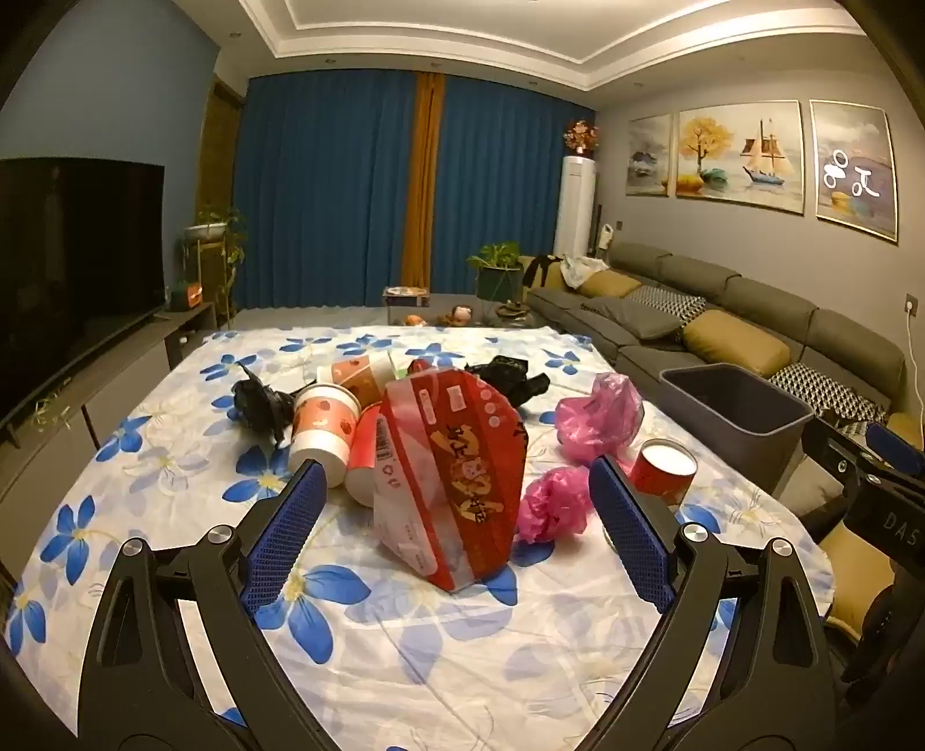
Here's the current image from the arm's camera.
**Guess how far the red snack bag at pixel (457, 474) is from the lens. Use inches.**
9.5 inches, roughly.

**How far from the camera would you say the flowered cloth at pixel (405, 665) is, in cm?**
The camera is 15.4 centimeters from the flowered cloth at pixel (405, 665).

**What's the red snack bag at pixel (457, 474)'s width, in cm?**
Somewhere near 10.9 centimeters.

